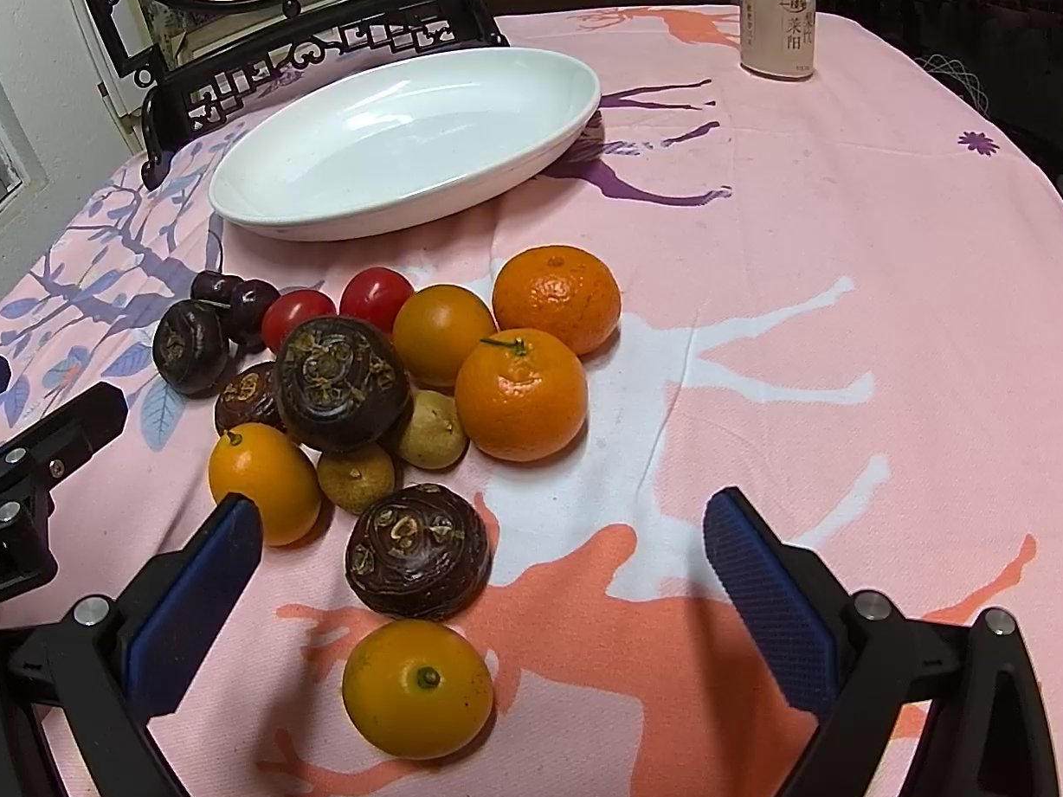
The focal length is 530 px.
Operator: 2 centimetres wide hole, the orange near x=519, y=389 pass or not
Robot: Nope.
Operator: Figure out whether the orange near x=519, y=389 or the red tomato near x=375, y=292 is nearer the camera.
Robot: The orange.
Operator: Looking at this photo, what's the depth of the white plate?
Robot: 34 centimetres.
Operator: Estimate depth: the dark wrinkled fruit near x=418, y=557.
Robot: 13 centimetres.
